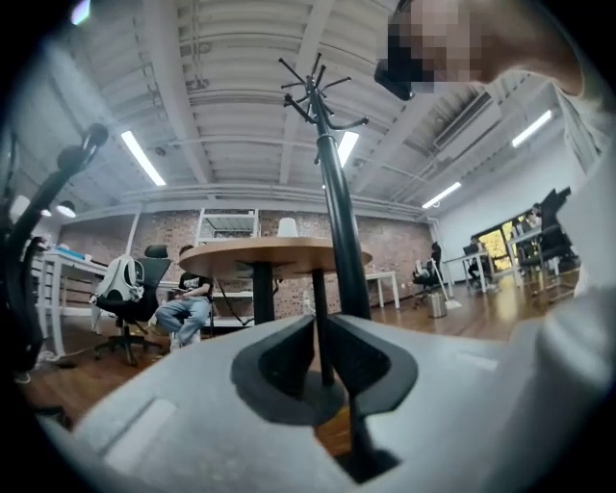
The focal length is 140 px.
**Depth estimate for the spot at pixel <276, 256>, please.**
0.40 meters

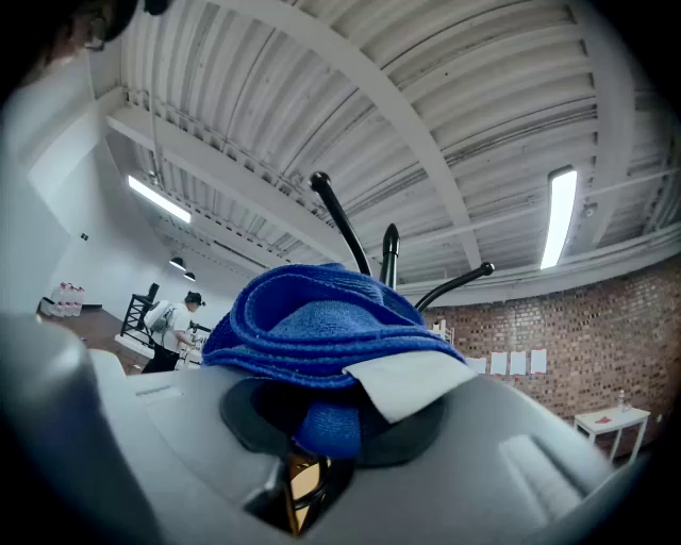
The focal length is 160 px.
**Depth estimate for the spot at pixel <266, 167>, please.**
1.35 meters

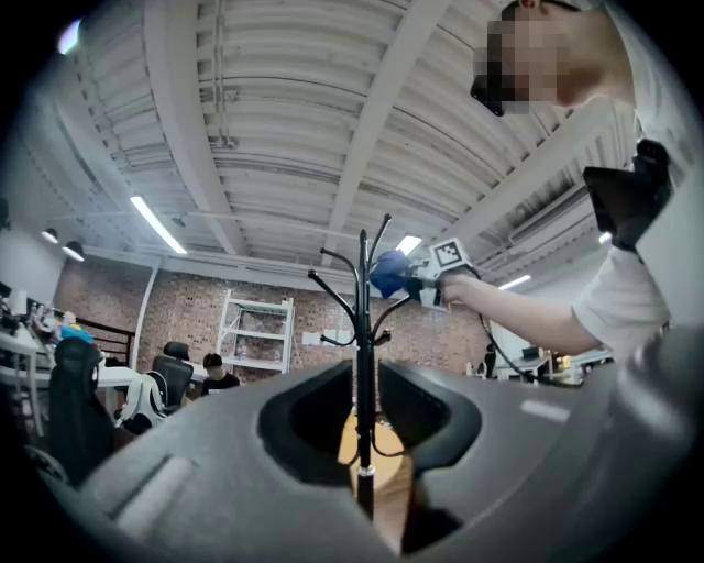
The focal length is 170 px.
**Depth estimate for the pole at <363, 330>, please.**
0.41 meters

